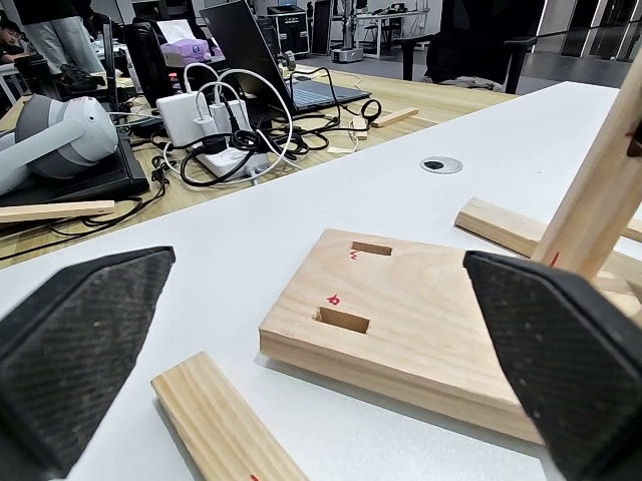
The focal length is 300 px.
How far off is the point at <398, 293> from whoever took this picture? -> About 0.233 m from the camera.
How far off is the point at <615, 280> from whoever took this picture? -> About 0.231 m from the camera.
How far off is the point at <38, 122> from whoever took this picture? -> About 0.422 m from the camera.
How far off is the point at <339, 154> from whoever took this picture? -> About 0.572 m from the camera.
How far off is the point at <153, 231> from whoever took this picture? -> About 0.371 m from the camera.
How far off is the point at <257, 455> from whoever took this picture? -> About 0.161 m from the camera.
Checking: how far is the point at <162, 216> from my camera right now? -> Approximately 0.400 m.
